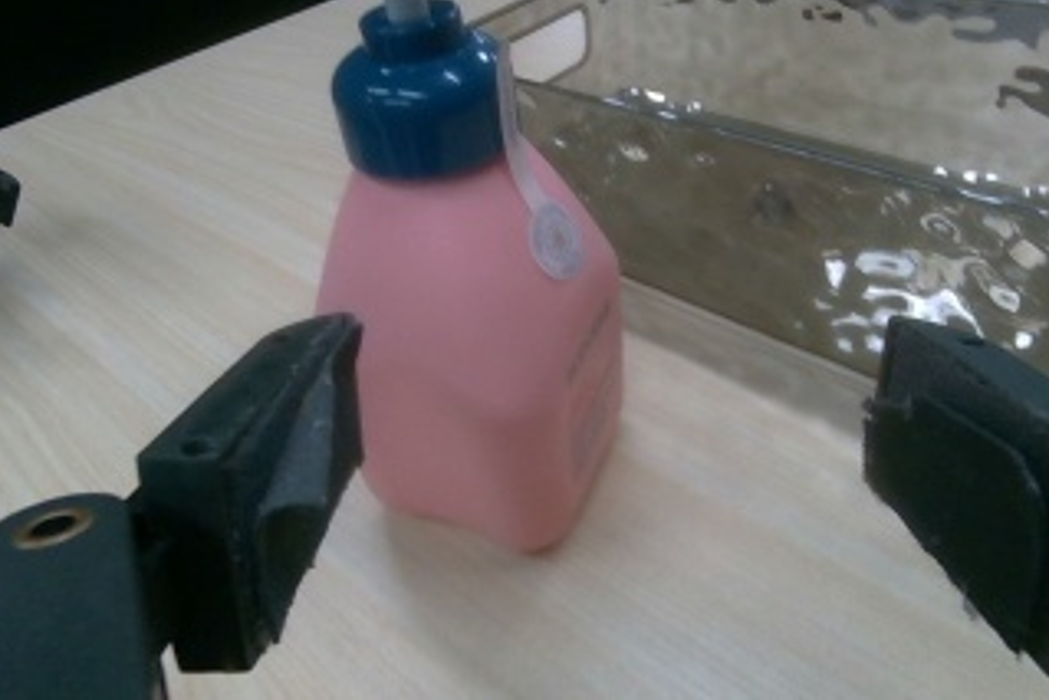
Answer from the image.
Q: Is the blue pump cap at (415, 80) too big across to fit between gripper fingers set to 1 cm?
A) No B) Yes
A: B
Q: Direction in the image for moving the bottle to the blue pump cap at (415, 80)? Choose up or down.
A) down B) up
A: B
